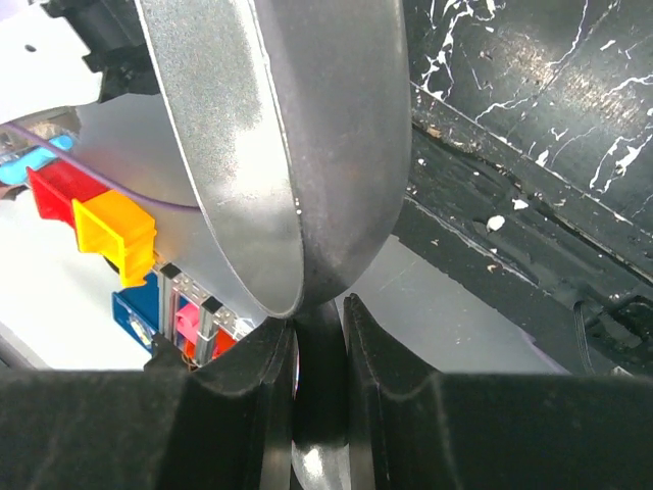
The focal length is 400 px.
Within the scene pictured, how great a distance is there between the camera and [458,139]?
355 millimetres

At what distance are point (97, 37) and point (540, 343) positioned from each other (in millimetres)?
507

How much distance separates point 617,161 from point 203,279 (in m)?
0.648

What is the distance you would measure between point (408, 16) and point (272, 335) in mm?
311

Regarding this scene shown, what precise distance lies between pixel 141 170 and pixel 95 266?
1.596m

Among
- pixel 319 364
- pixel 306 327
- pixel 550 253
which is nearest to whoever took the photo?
pixel 319 364

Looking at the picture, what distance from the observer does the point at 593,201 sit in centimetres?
32.2

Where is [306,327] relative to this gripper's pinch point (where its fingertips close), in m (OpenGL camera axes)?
(-0.004, -0.002, 0.040)

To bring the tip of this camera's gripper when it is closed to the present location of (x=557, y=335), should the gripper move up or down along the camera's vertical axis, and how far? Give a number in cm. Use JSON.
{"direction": "down", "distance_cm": 6.8}

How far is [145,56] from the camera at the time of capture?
346 mm

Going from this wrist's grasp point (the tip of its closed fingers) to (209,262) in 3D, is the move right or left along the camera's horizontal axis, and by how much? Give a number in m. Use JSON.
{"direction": "left", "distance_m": 0.205}

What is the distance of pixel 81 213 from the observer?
69.2 cm

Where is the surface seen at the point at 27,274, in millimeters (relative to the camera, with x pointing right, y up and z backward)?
(-1434, -119, -1890)

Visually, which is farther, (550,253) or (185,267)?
(185,267)

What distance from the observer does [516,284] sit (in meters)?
0.398

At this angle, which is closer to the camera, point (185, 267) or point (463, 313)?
point (463, 313)

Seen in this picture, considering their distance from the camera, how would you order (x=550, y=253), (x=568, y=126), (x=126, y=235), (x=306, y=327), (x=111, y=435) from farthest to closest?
(x=126, y=235)
(x=550, y=253)
(x=568, y=126)
(x=306, y=327)
(x=111, y=435)

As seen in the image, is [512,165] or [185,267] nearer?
[512,165]

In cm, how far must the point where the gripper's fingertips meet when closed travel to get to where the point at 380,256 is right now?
33.4

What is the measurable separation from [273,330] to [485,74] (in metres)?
0.295

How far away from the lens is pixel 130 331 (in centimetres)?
187.5

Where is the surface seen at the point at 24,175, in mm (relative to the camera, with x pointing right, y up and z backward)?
(-580, 142, -758)

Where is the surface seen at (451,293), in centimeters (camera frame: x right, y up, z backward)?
(14.0, -5.0, -44.9)

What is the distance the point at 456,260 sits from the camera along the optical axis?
0.421m

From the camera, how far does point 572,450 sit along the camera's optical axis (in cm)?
3.0

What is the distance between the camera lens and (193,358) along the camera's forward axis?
36.04 inches

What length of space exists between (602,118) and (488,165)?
9.0 centimetres
